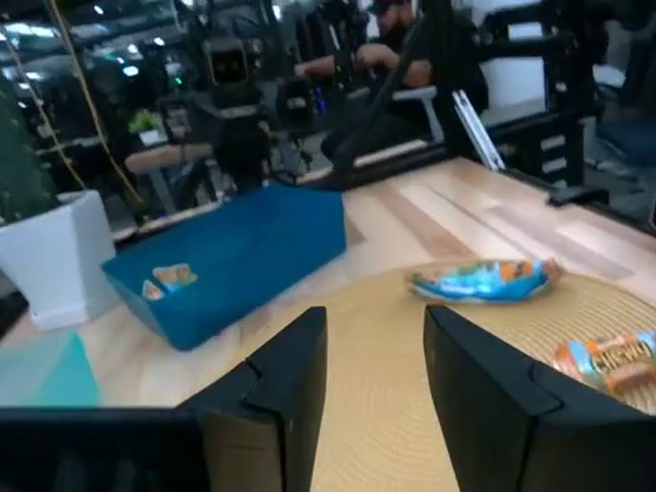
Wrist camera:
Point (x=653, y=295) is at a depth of 13.3 inches.
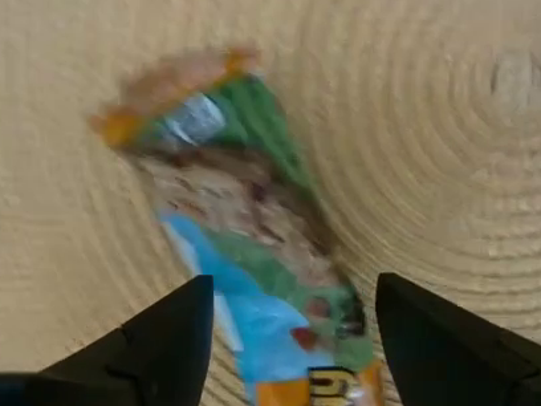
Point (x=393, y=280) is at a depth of 3.9 inches.
